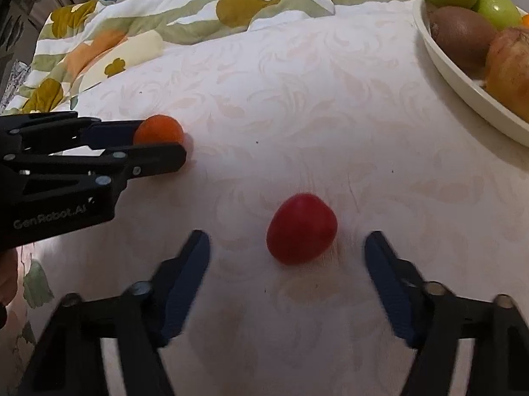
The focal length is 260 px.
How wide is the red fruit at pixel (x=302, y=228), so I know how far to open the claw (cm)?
~3.4 centimetres
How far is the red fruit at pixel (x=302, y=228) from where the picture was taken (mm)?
~113 millimetres
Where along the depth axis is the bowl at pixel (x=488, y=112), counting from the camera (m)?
~0.120 metres
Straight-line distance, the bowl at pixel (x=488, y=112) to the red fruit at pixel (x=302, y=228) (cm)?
~12.8 centimetres
